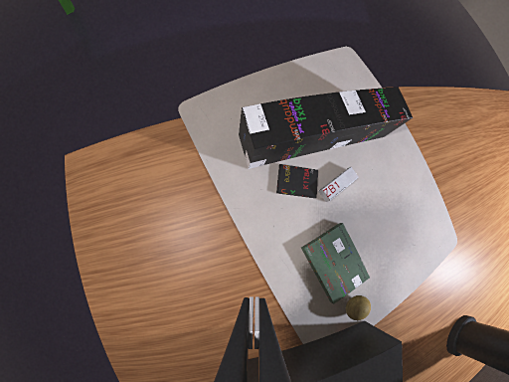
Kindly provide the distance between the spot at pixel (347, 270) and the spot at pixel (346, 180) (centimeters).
12.6
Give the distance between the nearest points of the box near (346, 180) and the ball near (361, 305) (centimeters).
14.2
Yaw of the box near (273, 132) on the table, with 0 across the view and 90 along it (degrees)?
16
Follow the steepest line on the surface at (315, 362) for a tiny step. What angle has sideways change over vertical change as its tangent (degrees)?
0
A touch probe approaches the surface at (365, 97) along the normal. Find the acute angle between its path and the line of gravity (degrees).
0
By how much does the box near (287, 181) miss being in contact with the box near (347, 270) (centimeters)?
4.8
